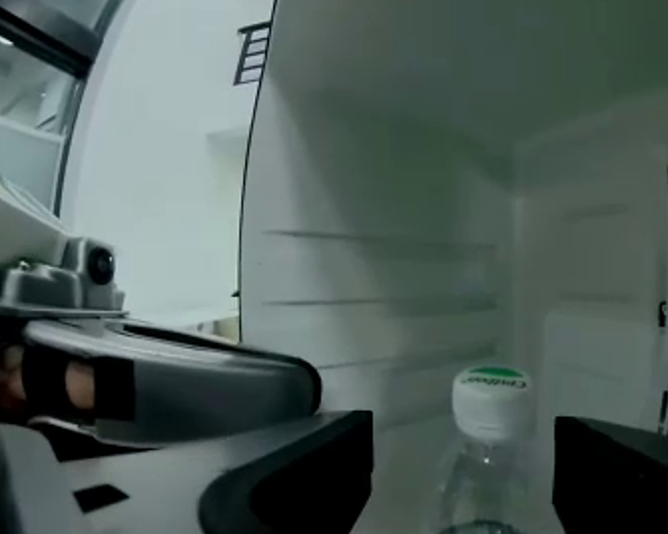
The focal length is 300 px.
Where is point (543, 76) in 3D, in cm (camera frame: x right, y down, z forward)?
(10.9, -11.4, 12.8)

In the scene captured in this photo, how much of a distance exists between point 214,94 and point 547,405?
144.28 inches

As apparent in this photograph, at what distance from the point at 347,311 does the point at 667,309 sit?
18.8 cm

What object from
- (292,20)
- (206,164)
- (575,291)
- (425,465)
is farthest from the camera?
(206,164)

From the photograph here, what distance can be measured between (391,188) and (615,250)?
0.497ft

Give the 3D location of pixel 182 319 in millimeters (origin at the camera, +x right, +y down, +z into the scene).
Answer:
(-1088, 358, 2227)

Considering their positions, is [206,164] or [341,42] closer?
[341,42]

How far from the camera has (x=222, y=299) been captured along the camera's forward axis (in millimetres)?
3415

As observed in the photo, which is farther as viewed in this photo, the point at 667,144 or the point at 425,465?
the point at 425,465

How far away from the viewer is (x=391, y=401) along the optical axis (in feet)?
0.63

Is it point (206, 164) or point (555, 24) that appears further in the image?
point (206, 164)

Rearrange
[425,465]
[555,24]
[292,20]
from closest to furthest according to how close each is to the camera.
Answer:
[555,24] < [292,20] < [425,465]

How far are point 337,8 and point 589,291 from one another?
8.63 inches

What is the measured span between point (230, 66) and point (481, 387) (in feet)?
12.97

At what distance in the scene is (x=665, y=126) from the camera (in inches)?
3.68

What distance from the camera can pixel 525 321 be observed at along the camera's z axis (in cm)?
20.3

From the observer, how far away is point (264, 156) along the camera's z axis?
179 millimetres

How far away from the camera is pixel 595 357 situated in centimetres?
14.1

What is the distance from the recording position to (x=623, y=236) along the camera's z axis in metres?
0.12

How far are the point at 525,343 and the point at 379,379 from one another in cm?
12.2

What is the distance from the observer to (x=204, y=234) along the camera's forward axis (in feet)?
10.39

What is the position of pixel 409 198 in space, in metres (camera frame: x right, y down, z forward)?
(0.048, -0.046, 0.196)

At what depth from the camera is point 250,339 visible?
7.04 inches
